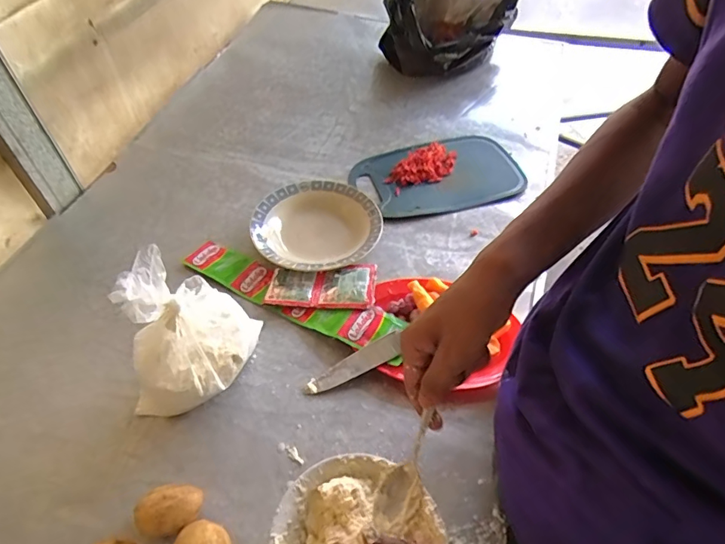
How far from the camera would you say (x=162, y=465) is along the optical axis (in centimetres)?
51.3

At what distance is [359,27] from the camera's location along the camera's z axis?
1.251 m

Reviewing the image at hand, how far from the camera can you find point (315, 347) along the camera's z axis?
624 mm

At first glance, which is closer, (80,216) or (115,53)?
(80,216)

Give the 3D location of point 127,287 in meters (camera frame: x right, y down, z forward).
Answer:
(-0.204, 0.013, 0.398)

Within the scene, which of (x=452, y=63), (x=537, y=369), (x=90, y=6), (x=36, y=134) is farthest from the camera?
(x=452, y=63)

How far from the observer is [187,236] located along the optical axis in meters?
0.760

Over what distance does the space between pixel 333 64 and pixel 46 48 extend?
2.014ft

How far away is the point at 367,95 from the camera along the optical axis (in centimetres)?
104.6

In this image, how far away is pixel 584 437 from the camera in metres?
0.320

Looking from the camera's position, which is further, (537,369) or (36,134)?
(36,134)

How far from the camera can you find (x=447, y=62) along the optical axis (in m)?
1.043

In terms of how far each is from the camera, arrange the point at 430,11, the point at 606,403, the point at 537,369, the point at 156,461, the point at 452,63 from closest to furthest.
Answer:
the point at 606,403 < the point at 537,369 < the point at 156,461 < the point at 452,63 < the point at 430,11

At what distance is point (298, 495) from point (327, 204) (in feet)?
1.531

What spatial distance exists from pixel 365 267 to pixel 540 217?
32.6cm

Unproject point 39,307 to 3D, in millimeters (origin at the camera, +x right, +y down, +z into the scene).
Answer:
(-459, 50, 644)

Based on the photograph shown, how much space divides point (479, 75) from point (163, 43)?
710mm

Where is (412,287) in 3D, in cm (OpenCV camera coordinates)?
(6.7, 2.2, 65.7)

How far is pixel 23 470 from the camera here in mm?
504

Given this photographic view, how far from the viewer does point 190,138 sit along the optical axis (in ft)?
3.016

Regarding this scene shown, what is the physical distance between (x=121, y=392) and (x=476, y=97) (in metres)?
0.906

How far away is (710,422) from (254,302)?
0.534 meters

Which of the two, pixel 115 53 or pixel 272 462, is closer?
pixel 272 462
